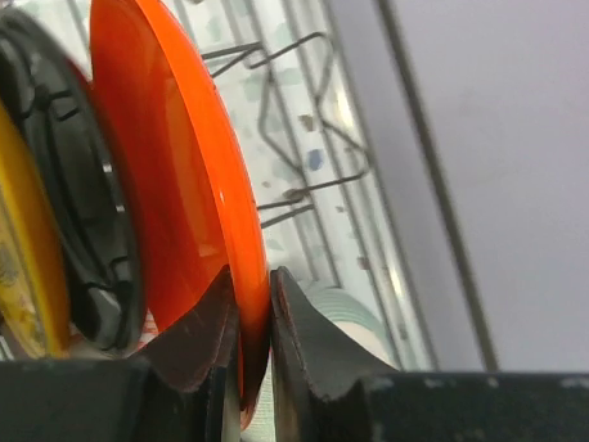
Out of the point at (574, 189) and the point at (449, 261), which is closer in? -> The point at (574, 189).
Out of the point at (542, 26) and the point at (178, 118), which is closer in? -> The point at (178, 118).
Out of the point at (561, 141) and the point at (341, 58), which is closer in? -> The point at (561, 141).
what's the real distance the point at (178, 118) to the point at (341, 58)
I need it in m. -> 0.230 metres.
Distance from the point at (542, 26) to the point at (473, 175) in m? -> 0.103 metres.
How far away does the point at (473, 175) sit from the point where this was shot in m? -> 0.352 metres.
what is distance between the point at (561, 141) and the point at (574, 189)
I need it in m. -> 0.028 metres.
